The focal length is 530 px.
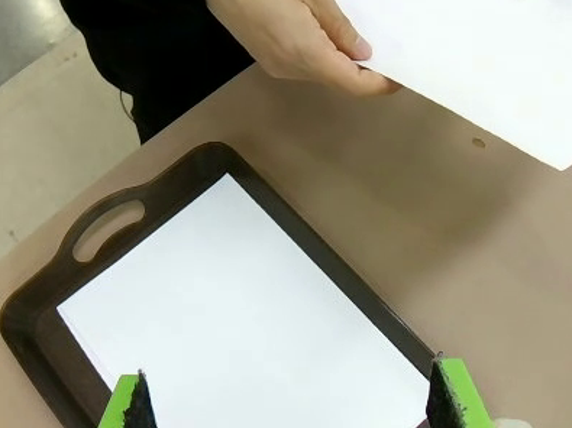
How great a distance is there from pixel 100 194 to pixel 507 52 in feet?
1.31

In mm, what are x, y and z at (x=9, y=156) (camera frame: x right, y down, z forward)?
(-893, -187, 1524)

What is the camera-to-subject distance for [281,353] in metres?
0.46

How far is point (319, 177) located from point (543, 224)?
25.3cm

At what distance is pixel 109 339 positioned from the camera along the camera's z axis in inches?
18.09

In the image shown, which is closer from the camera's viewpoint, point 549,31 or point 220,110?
point 549,31

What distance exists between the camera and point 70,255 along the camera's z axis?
47.3 cm

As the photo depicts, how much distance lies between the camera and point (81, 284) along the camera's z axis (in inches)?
18.73

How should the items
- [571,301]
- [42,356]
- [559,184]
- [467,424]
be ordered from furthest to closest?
[559,184] > [571,301] > [42,356] > [467,424]

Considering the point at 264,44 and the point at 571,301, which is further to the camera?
the point at 571,301

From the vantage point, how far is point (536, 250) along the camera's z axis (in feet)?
1.68

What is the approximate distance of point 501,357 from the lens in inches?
18.62

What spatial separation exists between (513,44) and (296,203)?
26.3 centimetres

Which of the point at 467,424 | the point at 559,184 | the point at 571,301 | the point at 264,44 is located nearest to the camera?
the point at 467,424

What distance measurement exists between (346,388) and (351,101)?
304mm

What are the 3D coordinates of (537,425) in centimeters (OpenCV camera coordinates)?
(25.2, 20.9, 44.8)

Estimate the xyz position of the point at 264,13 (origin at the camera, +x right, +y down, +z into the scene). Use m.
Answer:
(-0.013, -0.126, 0.311)

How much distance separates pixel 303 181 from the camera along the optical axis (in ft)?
1.74

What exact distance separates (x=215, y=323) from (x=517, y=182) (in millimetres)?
356

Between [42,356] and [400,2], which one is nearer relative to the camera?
[400,2]

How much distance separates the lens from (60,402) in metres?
0.43

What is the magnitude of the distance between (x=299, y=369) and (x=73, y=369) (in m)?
0.21

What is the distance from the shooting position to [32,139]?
154.8 centimetres
